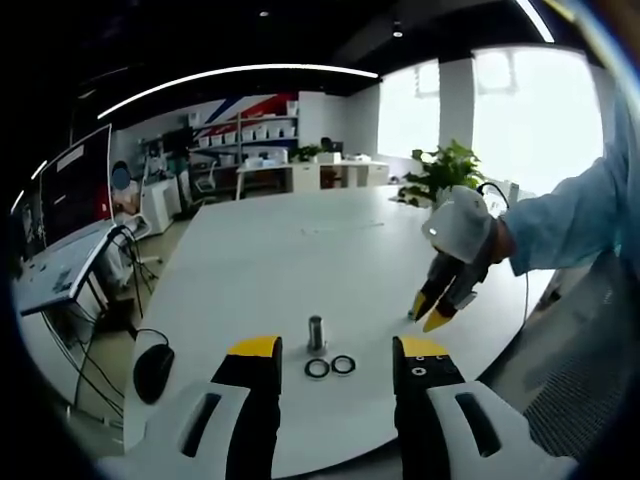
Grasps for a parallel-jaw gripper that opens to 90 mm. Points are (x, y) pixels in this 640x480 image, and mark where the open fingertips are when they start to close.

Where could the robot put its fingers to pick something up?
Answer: [[293, 335], [340, 333]]

